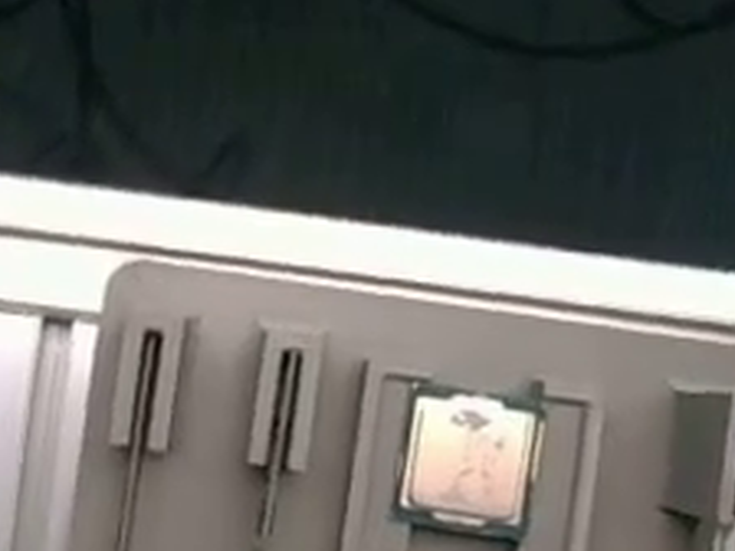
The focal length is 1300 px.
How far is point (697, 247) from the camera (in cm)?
118.0
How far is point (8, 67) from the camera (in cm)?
117.5
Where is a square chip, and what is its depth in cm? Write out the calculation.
Pixel: (470, 444)
Endpoints: (460, 529), (479, 396)
Span in the image = √((479 - 460)² + (529 - 396)²) = 134 px
Real span ≈ 3.6 cm
Depth = focal length × real span / span in the image = 1300 × 3.6 / 134 = 34.9 cm
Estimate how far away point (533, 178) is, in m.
1.178
